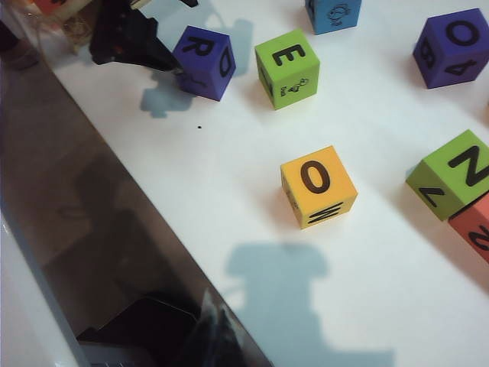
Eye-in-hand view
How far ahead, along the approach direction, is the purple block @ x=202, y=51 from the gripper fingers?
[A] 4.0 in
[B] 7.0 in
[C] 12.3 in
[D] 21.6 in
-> C
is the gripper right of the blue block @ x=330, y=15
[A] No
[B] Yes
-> A
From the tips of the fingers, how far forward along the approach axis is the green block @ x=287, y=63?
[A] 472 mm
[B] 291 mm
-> B
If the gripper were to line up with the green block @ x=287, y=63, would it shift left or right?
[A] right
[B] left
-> A
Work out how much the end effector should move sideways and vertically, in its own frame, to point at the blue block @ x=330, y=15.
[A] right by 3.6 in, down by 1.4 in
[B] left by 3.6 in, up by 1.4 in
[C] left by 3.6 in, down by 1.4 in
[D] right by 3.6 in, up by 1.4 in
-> D
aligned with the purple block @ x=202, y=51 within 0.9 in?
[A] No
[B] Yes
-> A
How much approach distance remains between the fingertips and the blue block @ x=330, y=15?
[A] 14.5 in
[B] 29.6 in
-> A
